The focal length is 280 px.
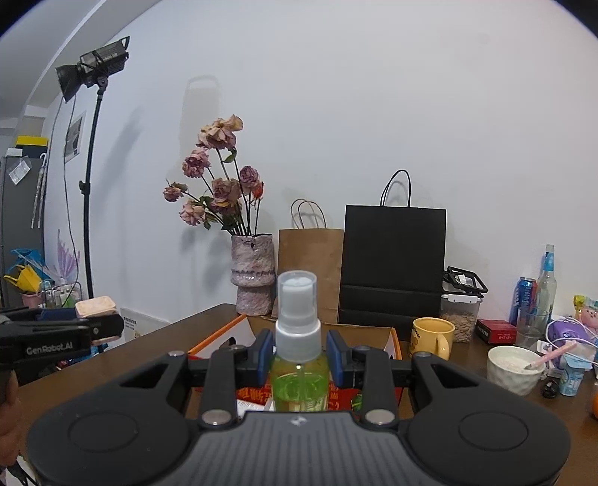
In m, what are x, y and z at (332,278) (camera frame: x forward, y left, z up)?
(0.730, -0.085, -0.021)

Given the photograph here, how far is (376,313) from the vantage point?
0.659m

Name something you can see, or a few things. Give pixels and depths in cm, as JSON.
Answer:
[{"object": "yellow mug", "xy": [434, 335], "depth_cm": 48.9}, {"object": "green spray bottle", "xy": [299, 355], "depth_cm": 12.2}]

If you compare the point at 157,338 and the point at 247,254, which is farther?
the point at 247,254

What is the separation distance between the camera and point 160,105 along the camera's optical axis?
99.9 cm

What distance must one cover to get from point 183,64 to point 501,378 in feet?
4.982

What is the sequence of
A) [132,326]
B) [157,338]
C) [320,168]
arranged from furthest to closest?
[132,326] → [320,168] → [157,338]

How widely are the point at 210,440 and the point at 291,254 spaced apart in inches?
29.70

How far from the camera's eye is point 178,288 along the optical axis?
1.067 metres

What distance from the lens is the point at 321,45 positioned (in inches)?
27.85

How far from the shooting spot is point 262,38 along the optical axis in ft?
2.544

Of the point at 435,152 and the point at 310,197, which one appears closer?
the point at 435,152

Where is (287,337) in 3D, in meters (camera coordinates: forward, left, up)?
(0.122, 0.006, -0.030)

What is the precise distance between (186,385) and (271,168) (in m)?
0.841

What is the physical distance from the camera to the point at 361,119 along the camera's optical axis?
71.1 cm

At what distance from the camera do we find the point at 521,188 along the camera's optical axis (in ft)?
1.850

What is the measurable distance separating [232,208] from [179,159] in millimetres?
496

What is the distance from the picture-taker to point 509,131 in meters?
0.547
